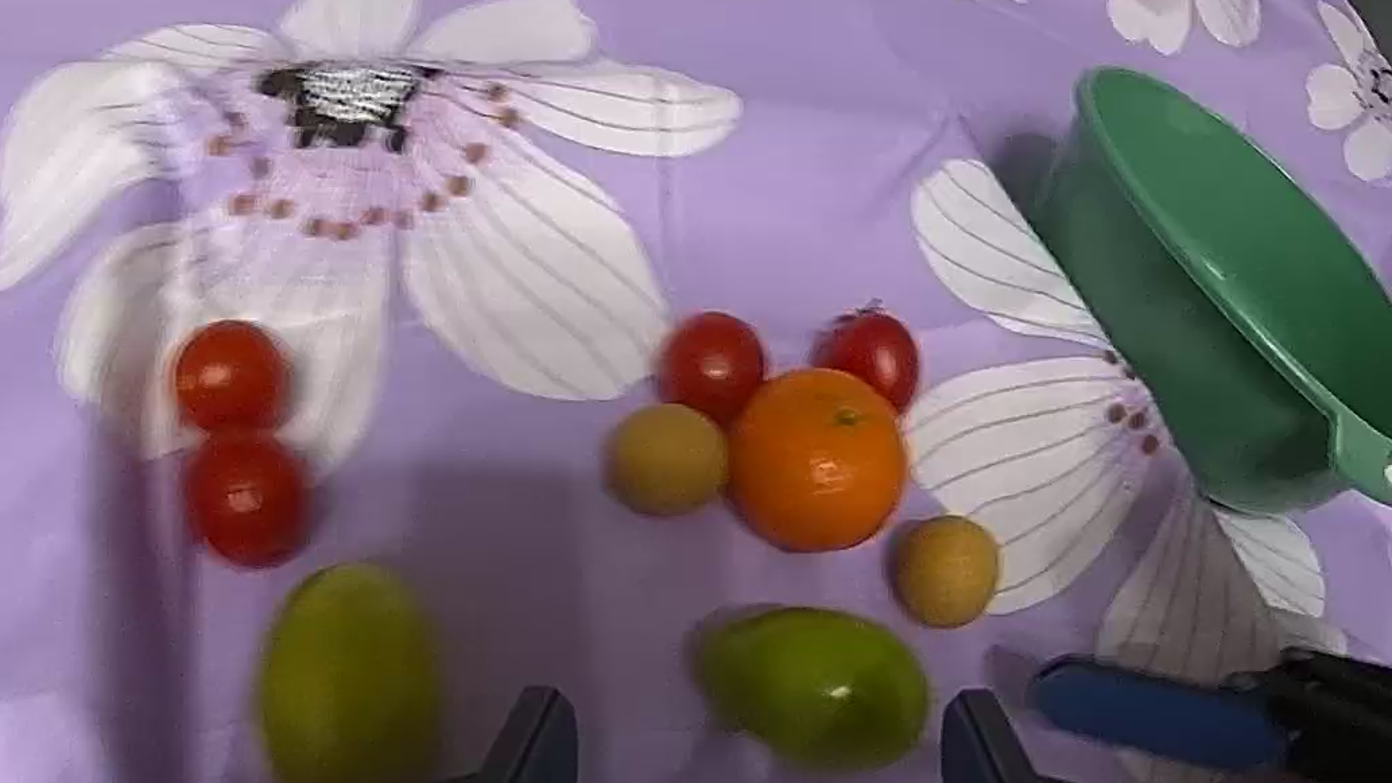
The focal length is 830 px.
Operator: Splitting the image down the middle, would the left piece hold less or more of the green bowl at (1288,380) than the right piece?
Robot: less
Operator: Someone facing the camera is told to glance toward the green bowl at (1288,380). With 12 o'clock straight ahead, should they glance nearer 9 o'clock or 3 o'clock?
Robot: 9 o'clock
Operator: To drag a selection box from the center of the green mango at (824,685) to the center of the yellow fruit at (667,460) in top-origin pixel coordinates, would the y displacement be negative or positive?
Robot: negative
